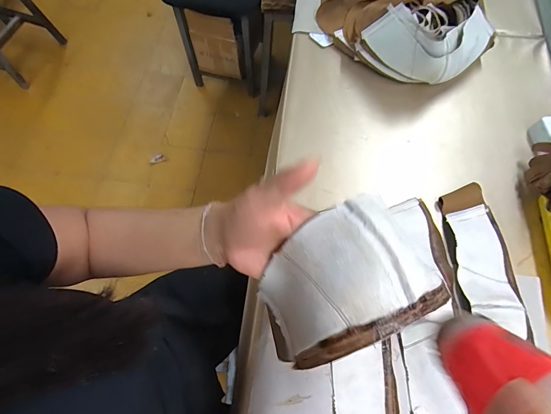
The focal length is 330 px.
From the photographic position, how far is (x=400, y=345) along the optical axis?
1.473 ft

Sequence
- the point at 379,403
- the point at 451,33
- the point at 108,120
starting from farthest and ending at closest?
the point at 108,120 → the point at 451,33 → the point at 379,403

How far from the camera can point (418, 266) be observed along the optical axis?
20.1cm

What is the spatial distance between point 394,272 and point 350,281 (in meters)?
0.027

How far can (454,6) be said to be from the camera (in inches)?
25.21

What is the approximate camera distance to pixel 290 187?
205mm

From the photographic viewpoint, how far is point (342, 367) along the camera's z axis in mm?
440

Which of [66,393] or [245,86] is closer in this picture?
[66,393]

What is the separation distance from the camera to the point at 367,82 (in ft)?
2.103

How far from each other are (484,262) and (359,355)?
9.30 inches

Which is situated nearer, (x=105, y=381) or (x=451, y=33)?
(x=105, y=381)

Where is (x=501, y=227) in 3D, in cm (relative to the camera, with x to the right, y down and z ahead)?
(37.0, 3.3, 53.2)

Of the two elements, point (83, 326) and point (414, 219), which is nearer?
point (83, 326)

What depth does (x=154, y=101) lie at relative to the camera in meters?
1.456

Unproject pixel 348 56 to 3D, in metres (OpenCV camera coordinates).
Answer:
(0.148, -0.306, 0.661)

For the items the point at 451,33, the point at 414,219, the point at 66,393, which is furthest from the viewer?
the point at 451,33

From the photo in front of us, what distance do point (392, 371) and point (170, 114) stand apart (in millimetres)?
1347

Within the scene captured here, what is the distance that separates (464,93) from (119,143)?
1.347 meters

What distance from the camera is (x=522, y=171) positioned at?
1.844 feet

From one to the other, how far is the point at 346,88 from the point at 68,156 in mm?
1464

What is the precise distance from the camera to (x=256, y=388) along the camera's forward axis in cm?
43.3

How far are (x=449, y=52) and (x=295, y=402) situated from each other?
23.10 inches

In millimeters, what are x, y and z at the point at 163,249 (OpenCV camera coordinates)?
(-109, 41, 318)
